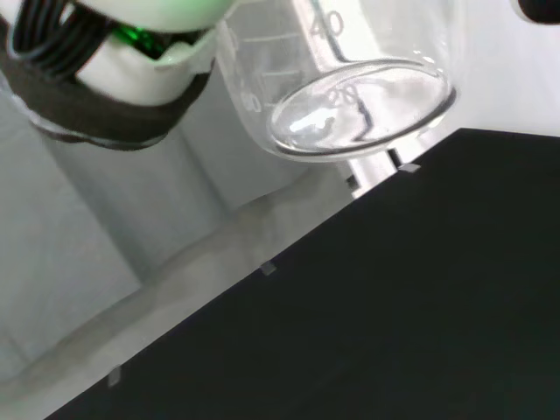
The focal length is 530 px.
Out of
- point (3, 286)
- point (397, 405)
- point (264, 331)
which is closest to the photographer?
point (397, 405)

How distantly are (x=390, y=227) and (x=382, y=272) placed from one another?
3.83 inches

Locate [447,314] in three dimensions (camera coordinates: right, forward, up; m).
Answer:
(0.160, 0.522, -0.101)

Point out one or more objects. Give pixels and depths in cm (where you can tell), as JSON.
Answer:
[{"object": "cloth", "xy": [393, 306], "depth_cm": 57.3}, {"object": "beaker", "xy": [351, 87]}]

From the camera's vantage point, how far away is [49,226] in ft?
4.153

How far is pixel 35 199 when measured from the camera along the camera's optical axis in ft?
4.081

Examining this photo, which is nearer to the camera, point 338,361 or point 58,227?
point 338,361

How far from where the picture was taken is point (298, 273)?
734 mm

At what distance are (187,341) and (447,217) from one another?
14.97 inches

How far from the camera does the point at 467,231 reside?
2.038ft

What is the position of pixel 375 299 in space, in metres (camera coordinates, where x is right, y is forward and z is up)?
(0.104, 0.598, -0.100)

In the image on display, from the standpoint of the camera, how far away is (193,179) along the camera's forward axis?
1.396 metres

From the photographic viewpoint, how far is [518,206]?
61.2 cm

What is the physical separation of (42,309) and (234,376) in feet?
2.833

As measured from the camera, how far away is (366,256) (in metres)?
0.685

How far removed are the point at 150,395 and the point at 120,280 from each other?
29.21 inches

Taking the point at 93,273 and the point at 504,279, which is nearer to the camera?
the point at 504,279

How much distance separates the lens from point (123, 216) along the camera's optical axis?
1340mm
